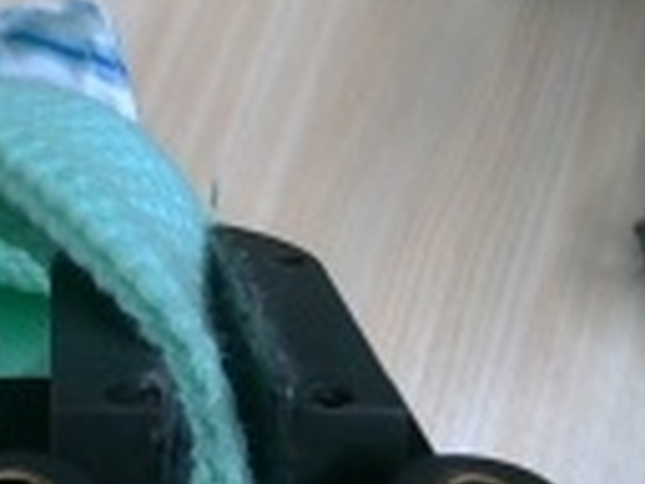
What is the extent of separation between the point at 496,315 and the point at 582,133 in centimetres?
5.6

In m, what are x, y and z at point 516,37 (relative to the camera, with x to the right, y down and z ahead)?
(0.042, -0.046, 0.263)

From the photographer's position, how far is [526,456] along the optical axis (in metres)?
0.206

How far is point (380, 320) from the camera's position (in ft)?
0.686

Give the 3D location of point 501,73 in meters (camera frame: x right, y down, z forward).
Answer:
(0.037, -0.037, 0.256)

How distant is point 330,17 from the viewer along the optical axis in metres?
0.246

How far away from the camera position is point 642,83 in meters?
0.269

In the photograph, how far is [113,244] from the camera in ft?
0.303

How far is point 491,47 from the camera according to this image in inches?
10.18

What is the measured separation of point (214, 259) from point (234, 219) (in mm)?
106

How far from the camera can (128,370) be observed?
0.274 ft

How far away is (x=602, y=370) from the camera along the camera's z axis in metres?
0.222

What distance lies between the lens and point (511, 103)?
0.252m

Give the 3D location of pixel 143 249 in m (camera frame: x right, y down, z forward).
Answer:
(-0.016, 0.001, 0.094)
